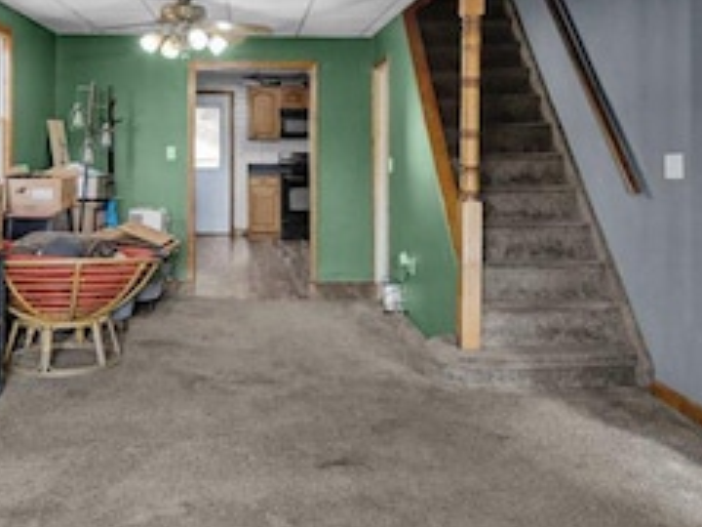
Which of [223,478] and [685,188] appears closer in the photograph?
[223,478]

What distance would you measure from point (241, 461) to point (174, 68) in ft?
16.0

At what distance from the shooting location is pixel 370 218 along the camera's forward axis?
25.3 ft

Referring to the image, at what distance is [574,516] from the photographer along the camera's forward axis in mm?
2928

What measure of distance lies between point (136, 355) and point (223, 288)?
2429mm

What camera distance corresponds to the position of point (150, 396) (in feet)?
13.5

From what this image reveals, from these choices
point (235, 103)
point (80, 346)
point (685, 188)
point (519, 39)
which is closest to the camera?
point (685, 188)

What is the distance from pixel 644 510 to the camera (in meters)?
3.00

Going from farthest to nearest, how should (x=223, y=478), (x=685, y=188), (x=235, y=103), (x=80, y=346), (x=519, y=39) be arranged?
(x=235, y=103), (x=519, y=39), (x=80, y=346), (x=685, y=188), (x=223, y=478)

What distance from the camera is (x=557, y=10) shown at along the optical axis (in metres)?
5.10

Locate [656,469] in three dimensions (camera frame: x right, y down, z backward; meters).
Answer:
(1.21, 0.80, -3.38)

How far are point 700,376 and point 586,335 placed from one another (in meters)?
0.78

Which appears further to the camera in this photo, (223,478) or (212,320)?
(212,320)

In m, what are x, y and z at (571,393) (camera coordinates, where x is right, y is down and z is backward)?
(1.14, 0.66, -4.36)

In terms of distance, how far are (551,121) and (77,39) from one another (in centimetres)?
436

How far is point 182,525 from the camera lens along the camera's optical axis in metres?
2.76

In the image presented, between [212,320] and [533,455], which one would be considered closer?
[533,455]

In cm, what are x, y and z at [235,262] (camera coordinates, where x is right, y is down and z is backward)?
(-133, -5, -894)

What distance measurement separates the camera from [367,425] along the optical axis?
3.77m

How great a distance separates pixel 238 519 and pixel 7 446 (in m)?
1.23

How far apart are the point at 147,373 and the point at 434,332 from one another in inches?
74.9

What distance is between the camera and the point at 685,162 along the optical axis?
4019 mm

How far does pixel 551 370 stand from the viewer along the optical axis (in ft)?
14.7
